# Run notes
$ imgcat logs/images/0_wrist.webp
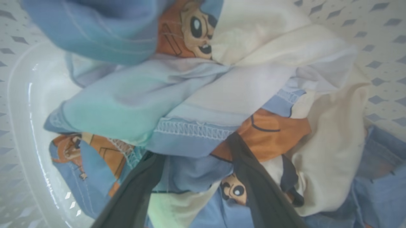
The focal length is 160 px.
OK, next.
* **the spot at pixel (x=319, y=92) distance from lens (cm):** 10.4
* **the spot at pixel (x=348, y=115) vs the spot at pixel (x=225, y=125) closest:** spot at pixel (x=225, y=125)
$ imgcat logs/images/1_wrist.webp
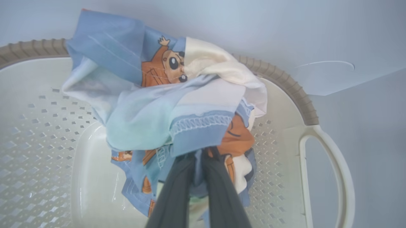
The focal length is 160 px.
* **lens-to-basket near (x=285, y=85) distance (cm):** 14.3
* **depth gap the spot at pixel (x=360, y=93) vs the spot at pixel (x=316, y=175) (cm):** 5.1
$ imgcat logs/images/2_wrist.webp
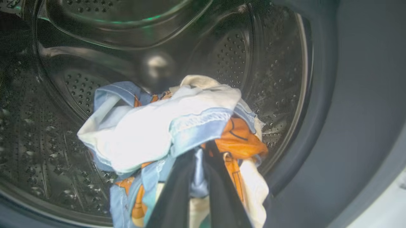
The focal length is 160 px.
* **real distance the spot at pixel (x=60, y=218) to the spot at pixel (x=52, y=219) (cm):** 1.1
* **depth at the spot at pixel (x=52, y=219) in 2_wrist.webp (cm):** 14.5
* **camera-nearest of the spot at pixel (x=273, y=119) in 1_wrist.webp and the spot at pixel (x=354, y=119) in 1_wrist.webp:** spot at pixel (x=273, y=119) in 1_wrist.webp
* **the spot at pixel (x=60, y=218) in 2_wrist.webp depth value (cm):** 15.5
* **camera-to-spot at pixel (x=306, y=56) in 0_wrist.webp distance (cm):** 7.6
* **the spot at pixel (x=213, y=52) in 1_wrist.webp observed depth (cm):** 10.5
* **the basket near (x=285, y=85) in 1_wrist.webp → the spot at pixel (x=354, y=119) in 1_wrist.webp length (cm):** 27.5
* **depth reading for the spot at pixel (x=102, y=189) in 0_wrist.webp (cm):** 10.6
